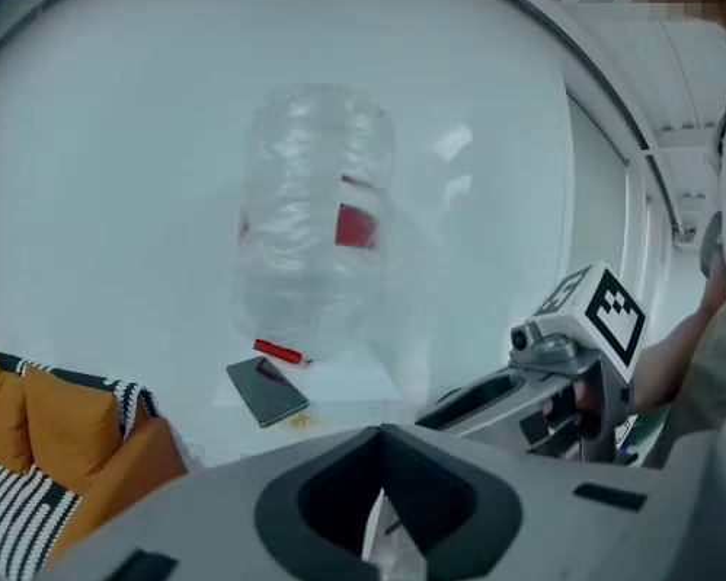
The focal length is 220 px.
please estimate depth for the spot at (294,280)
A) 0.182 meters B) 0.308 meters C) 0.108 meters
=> B)
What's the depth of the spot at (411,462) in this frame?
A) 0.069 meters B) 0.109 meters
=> A)
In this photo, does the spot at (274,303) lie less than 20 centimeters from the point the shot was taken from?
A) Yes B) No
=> B)
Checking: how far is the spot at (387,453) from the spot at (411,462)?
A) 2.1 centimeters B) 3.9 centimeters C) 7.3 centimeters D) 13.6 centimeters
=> A)
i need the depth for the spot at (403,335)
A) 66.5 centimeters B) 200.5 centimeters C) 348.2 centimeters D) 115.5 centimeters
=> A)
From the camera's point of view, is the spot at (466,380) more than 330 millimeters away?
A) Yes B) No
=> A)
